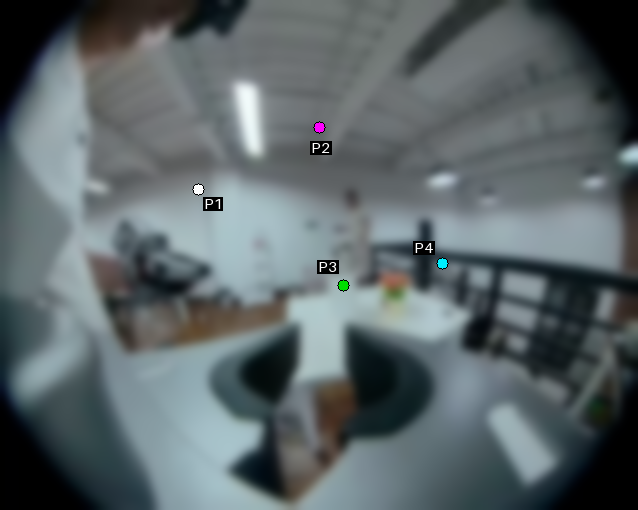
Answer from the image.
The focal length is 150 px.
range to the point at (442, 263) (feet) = 8.0
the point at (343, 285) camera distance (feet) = 2.0
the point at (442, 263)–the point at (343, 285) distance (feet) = 9.5
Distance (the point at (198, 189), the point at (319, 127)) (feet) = 8.6
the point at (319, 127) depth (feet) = 7.3
